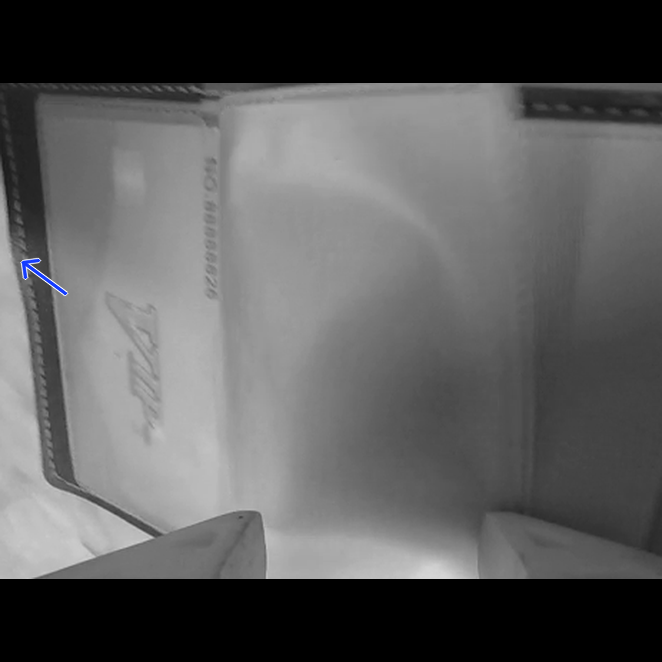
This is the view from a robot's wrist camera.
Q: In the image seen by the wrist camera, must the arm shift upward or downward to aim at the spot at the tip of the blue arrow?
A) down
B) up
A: B)
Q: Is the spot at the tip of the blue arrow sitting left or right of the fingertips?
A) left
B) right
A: A)
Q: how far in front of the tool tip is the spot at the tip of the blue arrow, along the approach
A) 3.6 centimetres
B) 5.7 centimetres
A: B)
